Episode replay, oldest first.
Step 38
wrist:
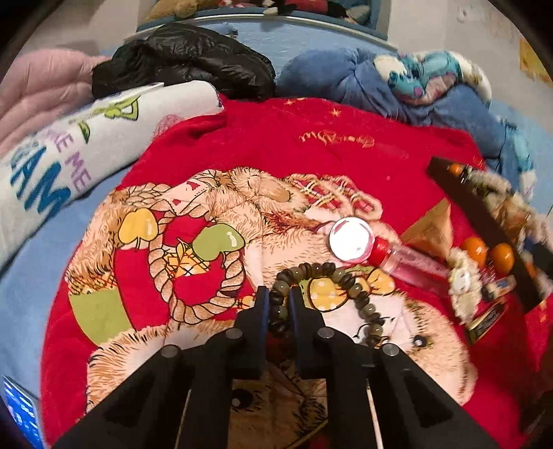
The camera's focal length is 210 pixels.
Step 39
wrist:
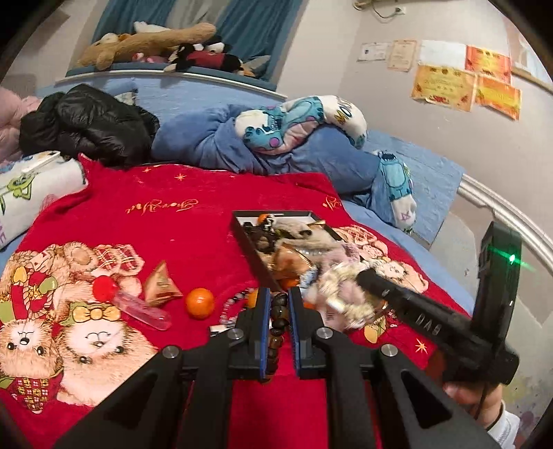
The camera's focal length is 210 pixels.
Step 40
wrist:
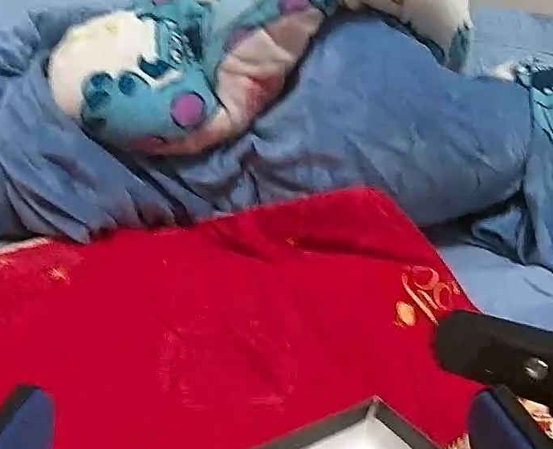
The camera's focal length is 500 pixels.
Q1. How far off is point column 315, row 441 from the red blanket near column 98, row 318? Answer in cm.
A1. approx. 21.0 centimeters

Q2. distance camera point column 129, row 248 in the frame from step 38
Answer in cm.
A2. approx. 11.9 centimeters

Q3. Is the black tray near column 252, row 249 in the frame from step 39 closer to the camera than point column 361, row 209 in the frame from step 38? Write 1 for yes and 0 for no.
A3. 0

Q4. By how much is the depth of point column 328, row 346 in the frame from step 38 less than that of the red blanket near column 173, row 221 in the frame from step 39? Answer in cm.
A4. 34.0 centimeters

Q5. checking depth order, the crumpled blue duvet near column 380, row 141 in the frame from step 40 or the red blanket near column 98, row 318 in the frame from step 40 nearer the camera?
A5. the red blanket

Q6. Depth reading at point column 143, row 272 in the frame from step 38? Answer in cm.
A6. approx. 11.8 centimeters

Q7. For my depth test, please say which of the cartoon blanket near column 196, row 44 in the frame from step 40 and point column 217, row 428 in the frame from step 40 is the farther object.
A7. the cartoon blanket near column 196, row 44 in the frame from step 40

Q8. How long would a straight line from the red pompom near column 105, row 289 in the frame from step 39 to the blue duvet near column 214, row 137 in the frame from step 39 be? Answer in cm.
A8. approx. 67.0 centimeters

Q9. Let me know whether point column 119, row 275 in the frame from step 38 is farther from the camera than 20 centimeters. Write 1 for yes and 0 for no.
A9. 0

